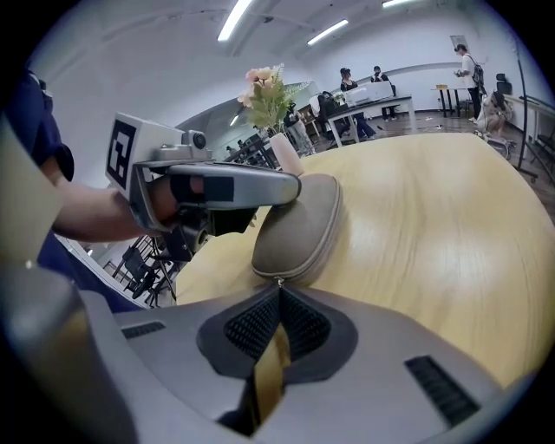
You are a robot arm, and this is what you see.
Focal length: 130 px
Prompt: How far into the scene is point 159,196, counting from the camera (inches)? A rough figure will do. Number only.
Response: 4

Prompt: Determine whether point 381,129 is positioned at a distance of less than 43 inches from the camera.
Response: Nope

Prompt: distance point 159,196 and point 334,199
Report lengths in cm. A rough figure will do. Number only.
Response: 17

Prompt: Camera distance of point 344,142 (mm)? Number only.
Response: 2416

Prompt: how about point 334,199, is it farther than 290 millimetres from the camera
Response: Nope

